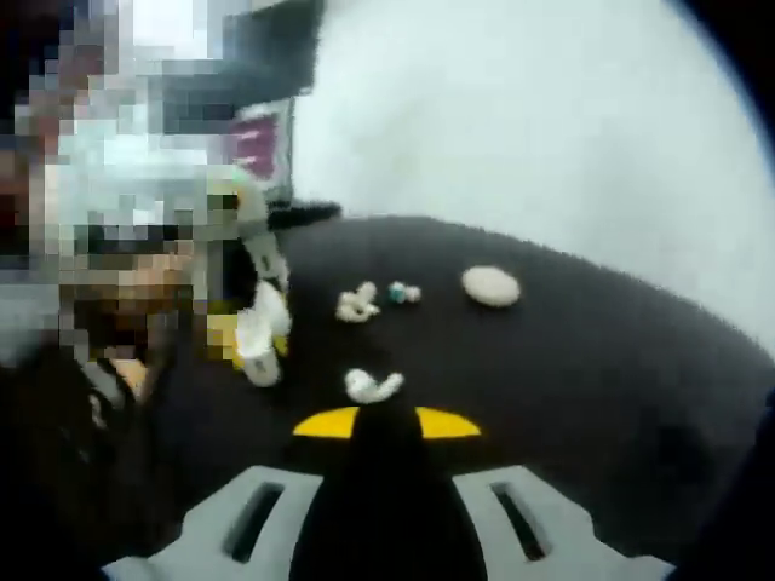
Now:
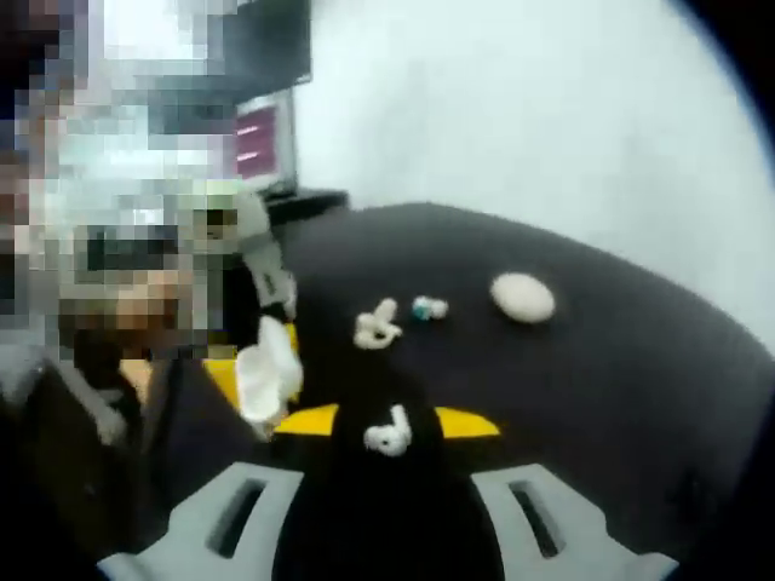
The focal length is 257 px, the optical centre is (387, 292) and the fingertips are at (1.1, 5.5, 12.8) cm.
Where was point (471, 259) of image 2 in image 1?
[448, 258]
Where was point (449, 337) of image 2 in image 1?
[422, 315]
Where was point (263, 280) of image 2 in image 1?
[260, 260]
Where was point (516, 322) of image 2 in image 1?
[484, 305]
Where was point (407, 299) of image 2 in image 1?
[385, 283]
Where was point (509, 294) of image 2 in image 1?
[477, 282]
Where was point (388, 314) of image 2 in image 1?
[367, 294]
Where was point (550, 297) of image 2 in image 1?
[515, 284]
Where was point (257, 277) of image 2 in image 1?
[255, 257]
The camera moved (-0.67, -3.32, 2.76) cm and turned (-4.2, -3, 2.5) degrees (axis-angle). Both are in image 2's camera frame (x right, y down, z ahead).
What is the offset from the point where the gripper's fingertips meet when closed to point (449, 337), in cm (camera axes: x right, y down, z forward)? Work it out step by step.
Same point in image 1: (422, 315)
Lens distortion: small
With the camera's turn undone = (422, 315) rotated by (4.2, 3, -2.5) degrees = (436, 294)
Disparity in y = 294 − 337 = -43 px
Pixels from centre = 294 − 292 = 2 px
Depth = (focal length × move down − pixels from centre × move ahead) / disparity = (257 × (-3.32) − 2 × 2.76) / (-43) = (-853.24 − 5.52) / (-43) = -858.76 / (-43) = 20.0 cm
Right of the camera ≈ 5.0 cm
Down from the camera ≈ 3.6 cm
Offset = (right, down, depth) − fingertips = (5.0, 3.6, 20.0) − (1.1, 5.5, 12.8) = (3.9, -1.9, 7.2) cm
Between the fingers? no
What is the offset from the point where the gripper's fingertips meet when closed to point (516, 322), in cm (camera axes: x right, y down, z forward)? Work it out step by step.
Same point in image 1: (484, 305)
Lens distortion: too large to triangulate
Depth ≈ 20.0 cm
Right of the camera ≈ 11.0 cm
Down from the camera ≈ 2.6 cm
Offset = (right, down, depth) − fingertips = (11.0, 2.6, 20.0) − (1.1, 5.5, 12.8) = (9.9, -2.9, 7.2) cm
Between the fingers? no
